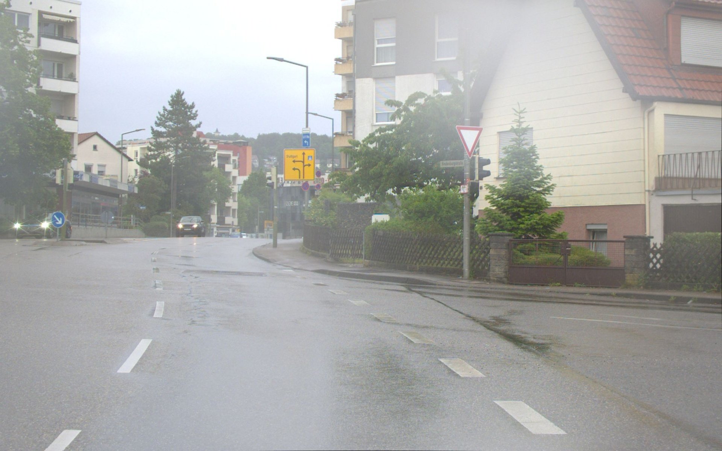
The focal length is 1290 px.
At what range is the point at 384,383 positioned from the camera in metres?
11.4

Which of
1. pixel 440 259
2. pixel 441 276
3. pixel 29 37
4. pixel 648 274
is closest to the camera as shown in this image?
pixel 648 274

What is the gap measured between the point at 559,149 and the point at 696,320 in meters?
15.1

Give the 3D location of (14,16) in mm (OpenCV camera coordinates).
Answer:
(-19629, -11587, 73410)

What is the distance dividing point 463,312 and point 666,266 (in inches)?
476

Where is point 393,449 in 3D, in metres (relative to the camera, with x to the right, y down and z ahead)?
(0.23, 1.47, 8.34)

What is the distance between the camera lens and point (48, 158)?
7281 cm

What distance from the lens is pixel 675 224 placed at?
99.3ft

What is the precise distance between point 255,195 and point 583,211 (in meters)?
29.4

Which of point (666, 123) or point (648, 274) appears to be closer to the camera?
point (648, 274)

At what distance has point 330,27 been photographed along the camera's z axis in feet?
197

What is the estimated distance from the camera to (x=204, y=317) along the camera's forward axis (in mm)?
17686

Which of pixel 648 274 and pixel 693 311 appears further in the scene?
pixel 648 274

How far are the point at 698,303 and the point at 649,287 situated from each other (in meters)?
2.75

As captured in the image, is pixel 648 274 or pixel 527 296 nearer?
pixel 527 296

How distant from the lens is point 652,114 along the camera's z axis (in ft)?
100

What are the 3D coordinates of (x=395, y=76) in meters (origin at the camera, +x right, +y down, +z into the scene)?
(1.78, -6.99, 62.65)

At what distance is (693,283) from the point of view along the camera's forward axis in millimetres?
26344

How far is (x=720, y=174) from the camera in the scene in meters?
31.2

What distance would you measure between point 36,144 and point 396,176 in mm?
40538

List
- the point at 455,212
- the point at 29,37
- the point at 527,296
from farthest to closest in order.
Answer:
the point at 29,37 → the point at 455,212 → the point at 527,296

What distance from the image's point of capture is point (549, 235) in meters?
30.1

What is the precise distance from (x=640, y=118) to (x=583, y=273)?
16.9 ft
